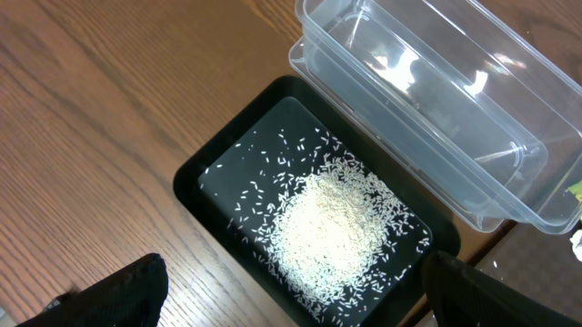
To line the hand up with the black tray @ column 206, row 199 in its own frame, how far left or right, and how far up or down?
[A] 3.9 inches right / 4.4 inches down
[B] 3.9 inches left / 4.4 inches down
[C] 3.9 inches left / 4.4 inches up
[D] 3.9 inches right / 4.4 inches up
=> [B]
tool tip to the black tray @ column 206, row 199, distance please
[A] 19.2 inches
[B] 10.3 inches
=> [B]
